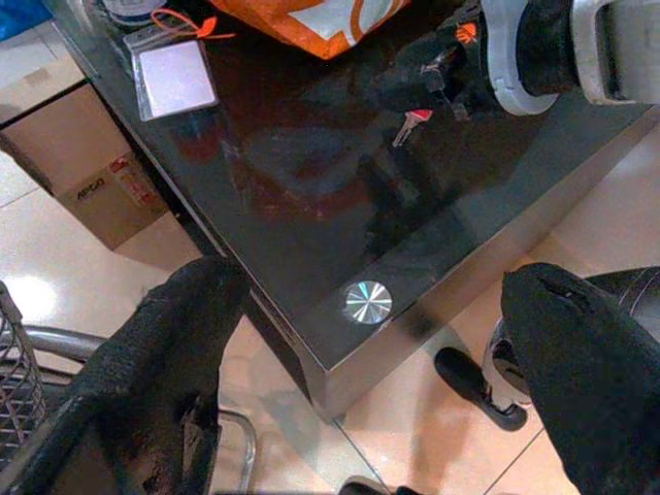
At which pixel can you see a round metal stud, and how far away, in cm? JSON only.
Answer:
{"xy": [367, 302], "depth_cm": 27.1}

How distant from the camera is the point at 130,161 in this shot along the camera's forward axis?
30.22 inches

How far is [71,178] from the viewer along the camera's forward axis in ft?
2.335

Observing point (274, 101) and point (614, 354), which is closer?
point (614, 354)

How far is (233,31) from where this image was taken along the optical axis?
37.9cm

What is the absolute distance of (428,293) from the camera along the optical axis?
283 millimetres

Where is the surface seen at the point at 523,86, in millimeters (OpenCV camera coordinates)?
(95, -82, 204)

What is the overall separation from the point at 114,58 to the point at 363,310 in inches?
12.68

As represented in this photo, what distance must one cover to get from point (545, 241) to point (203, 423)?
882 mm

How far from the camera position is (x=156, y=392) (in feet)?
0.206

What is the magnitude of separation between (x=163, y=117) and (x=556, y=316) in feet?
1.115

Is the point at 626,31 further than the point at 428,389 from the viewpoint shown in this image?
No

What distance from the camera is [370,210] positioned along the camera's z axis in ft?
1.000

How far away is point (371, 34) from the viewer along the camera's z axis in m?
0.377

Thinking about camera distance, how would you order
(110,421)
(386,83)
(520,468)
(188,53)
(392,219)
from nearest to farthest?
(110,421)
(386,83)
(392,219)
(188,53)
(520,468)

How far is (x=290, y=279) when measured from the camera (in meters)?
0.286

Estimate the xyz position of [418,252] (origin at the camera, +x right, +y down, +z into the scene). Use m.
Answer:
(0.060, 0.000, 0.291)
